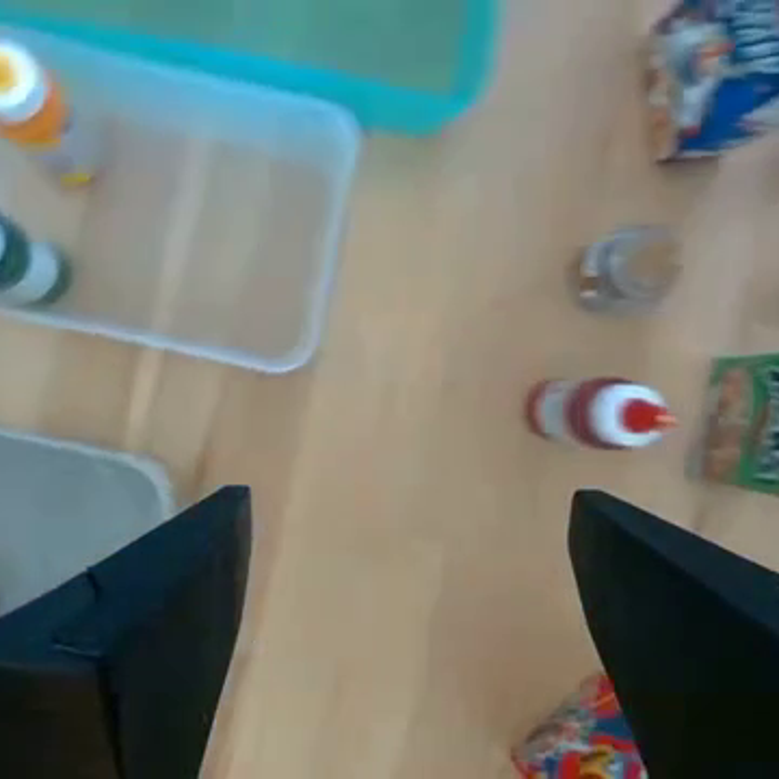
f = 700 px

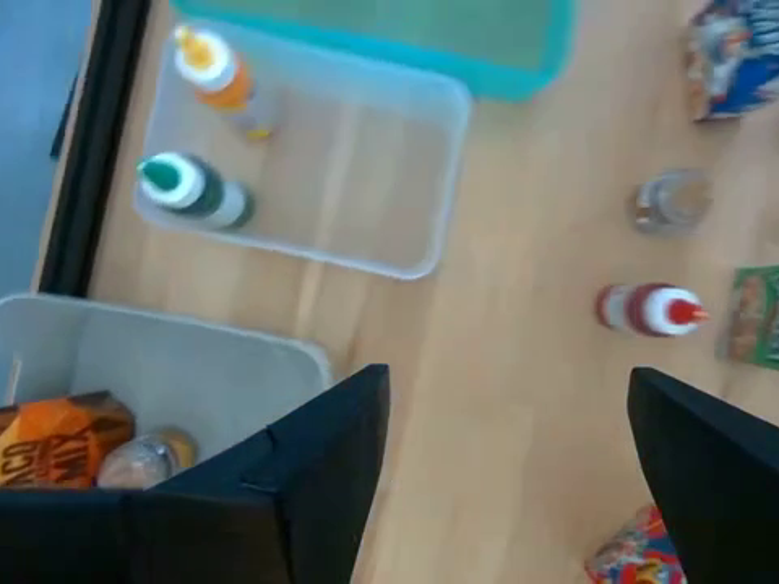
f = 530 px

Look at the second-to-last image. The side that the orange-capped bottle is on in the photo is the left.
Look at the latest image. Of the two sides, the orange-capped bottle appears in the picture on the left.
